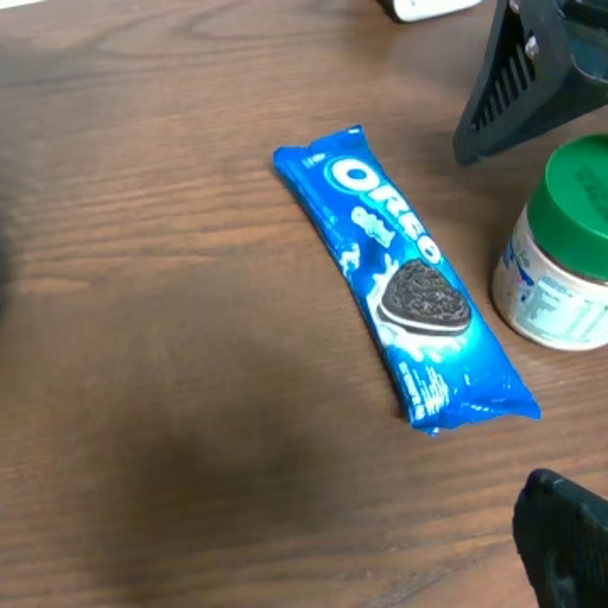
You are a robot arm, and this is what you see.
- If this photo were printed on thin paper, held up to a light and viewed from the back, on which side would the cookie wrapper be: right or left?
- left
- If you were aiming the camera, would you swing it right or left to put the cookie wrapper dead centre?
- right
